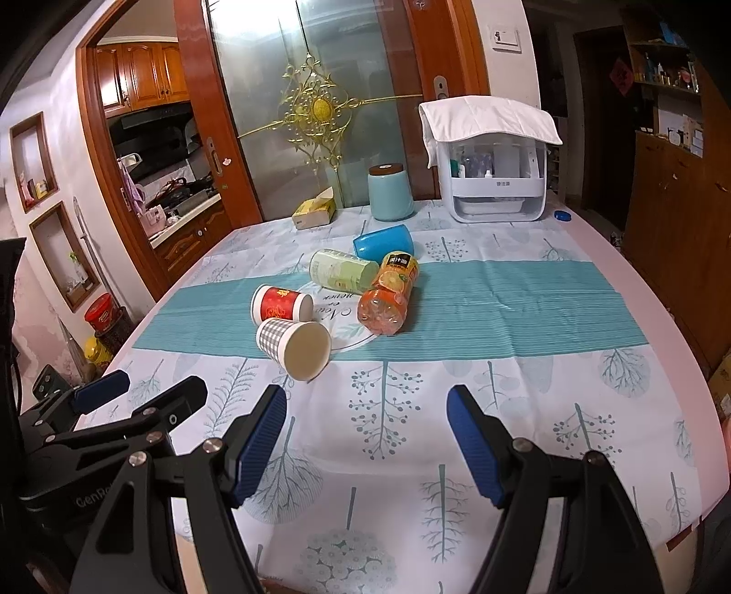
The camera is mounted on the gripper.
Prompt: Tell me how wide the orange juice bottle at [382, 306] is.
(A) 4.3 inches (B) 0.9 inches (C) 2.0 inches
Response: C

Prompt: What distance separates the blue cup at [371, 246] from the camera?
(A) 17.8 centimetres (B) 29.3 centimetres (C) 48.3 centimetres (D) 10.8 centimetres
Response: C

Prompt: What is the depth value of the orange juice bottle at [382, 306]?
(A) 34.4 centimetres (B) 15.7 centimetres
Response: A

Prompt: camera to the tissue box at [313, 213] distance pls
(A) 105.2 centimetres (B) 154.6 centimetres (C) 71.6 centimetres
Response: C

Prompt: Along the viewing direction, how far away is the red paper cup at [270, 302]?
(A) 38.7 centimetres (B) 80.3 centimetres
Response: A

